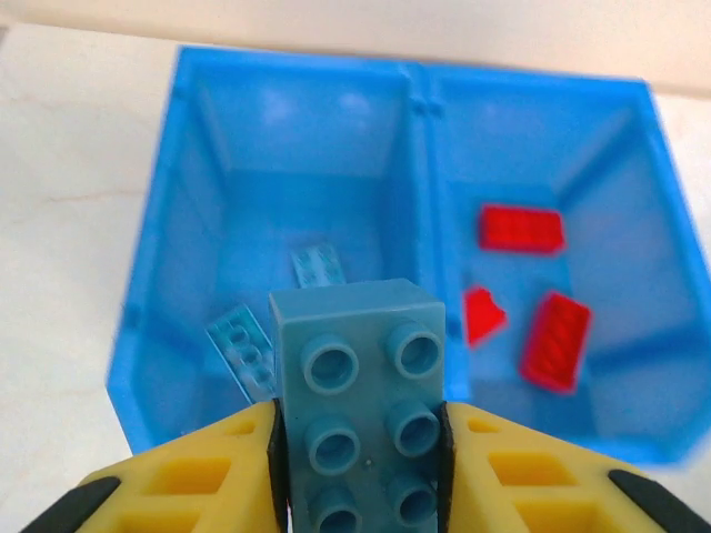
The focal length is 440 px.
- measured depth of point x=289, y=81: 27.4 cm
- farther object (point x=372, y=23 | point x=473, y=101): Point x=372, y=23
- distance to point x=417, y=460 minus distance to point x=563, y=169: -26.7 cm
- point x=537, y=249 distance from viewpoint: 34.4 cm
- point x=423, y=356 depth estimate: 8.2 cm
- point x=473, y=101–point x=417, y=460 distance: 26.1 cm
